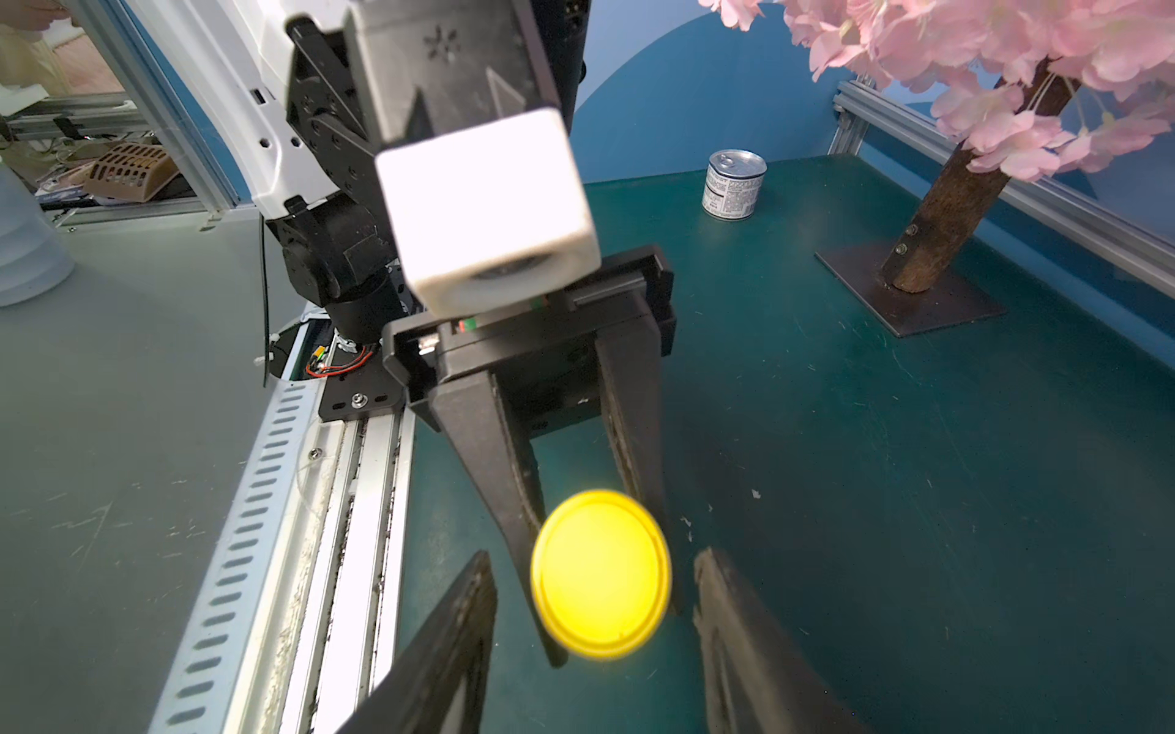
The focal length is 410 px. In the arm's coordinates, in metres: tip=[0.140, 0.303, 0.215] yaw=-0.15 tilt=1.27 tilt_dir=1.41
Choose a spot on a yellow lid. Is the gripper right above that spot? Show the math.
Yellow lid: pixel (600, 572)
Spot straight below the gripper: (590, 579)
Error right in the image ≈ 0.002 m
Error up in the image ≈ 0.001 m
Image right, in the arm's axes = (cos(yaw), sin(yaw)) = (cos(-0.15), sin(-0.15)) = (0.989, -0.149)
Image up, in the arm's axes = (-sin(yaw), cos(yaw)) = (0.149, 0.989)
Move = error right × image right + error up × image up = 0.002 × (0.989, -0.149) + 0.001 × (0.149, 0.989) = (0.002, 0.001) m
Goal = tip + move = (0.140, 0.303) + (0.002, 0.001) = (0.142, 0.304) m
Length of the move = √(0.002² + 0.001²) = 0.002 m
Lined up (within 0.02 m)? 0.002 < 0.02, so yes
